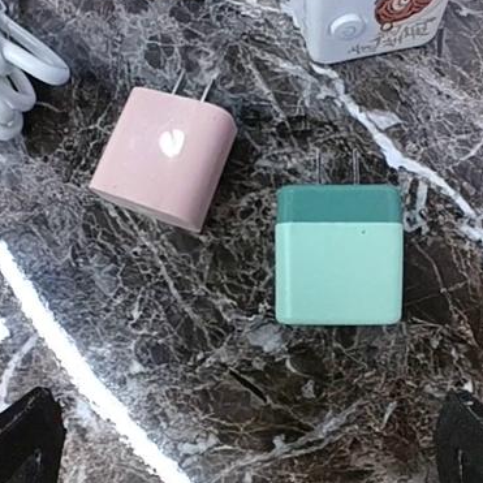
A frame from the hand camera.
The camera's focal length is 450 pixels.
To carry the pink charger at (159, 171) over to the green plug at (337, 232), should the arm head toward the left side of the frame?

No

From the camera's view, does putting your hand on the left side of the pink charger at (159, 171) and pushing move the pink charger at (159, 171) toward the green plug at (337, 232)?

Yes

